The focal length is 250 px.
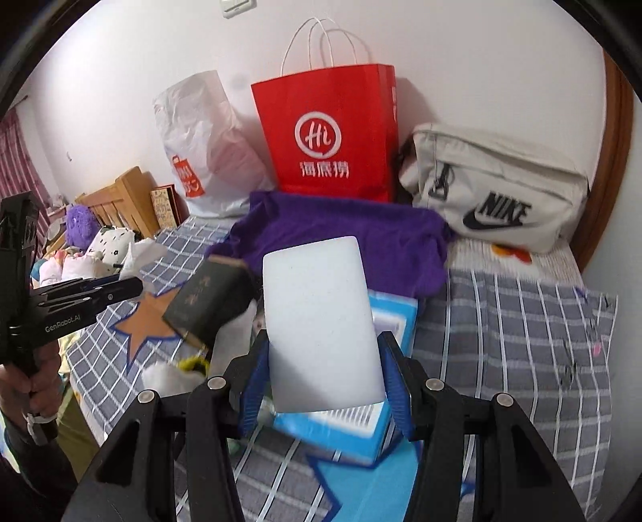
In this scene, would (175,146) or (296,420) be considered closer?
(296,420)

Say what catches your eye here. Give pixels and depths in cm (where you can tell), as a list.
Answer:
- purple towel [395, 251]: 36.4 cm
- checked bedspread [522, 321]: 25.1 cm
- plain white wall [462, 60]
- wooden headboard [129, 197]: 72.1 cm
- blue box [341, 434]: 16.3 cm
- white sponge block [321, 321]: 10.7 cm

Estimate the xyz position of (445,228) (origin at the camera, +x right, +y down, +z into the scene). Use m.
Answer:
(0.183, -0.068, 0.344)

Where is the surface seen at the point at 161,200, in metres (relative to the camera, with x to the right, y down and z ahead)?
(-0.645, -0.286, 0.782)

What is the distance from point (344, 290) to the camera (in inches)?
4.28

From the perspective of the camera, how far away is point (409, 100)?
1.198 feet

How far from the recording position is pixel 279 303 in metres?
0.115

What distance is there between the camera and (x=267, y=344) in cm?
10.7

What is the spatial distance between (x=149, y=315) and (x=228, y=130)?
0.379 meters

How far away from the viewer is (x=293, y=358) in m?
0.104

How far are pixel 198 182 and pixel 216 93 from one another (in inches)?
7.21

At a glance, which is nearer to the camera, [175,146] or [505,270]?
[505,270]

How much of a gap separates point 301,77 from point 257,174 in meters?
0.225

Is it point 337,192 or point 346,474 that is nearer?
point 346,474

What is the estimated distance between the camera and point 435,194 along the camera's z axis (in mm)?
358

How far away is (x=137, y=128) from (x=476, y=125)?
1072mm

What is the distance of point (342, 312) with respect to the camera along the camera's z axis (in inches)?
4.17

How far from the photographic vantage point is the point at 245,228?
43.0 cm
